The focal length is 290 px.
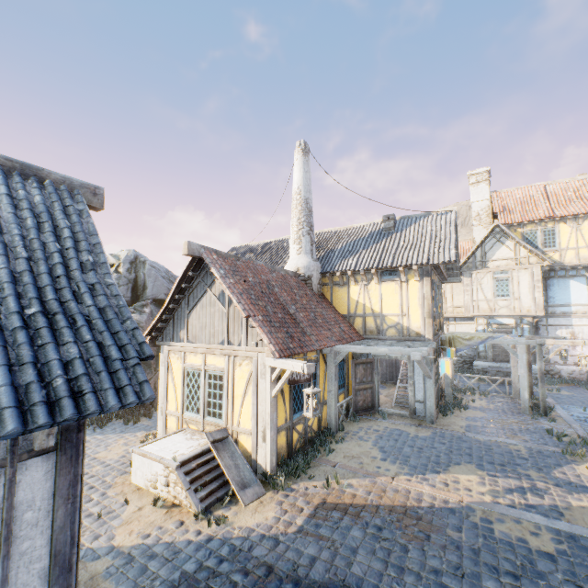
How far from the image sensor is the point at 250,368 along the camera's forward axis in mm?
7430

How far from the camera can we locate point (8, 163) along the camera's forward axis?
4125 mm

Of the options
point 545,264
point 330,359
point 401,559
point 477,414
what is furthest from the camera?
point 545,264

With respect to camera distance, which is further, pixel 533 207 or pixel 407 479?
pixel 533 207

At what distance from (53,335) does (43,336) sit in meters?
0.09

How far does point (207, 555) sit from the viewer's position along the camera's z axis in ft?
15.7

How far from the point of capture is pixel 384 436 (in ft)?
31.4

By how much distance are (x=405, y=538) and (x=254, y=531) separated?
267cm

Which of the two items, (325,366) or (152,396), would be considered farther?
(325,366)

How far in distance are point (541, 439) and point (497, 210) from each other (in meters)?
15.9

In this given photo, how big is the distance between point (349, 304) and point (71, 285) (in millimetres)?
10680

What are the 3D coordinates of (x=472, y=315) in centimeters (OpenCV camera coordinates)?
(1192, 144, 1961)

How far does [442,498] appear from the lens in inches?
248

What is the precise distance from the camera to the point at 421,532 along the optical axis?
5.29 meters

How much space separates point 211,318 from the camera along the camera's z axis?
27.1ft

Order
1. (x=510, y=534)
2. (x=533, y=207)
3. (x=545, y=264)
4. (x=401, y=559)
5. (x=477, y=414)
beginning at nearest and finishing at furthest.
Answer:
1. (x=401, y=559)
2. (x=510, y=534)
3. (x=477, y=414)
4. (x=545, y=264)
5. (x=533, y=207)

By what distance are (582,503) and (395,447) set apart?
3974mm

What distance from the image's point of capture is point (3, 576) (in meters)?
2.80

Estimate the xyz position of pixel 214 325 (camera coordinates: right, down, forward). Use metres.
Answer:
(-2.22, 0.88, 8.20)

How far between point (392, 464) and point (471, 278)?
1622 cm

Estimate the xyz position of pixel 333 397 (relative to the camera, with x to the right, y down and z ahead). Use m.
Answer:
(1.30, 3.45, 9.81)

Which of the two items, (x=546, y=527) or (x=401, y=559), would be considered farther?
(x=546, y=527)

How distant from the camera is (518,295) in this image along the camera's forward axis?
18.3 m
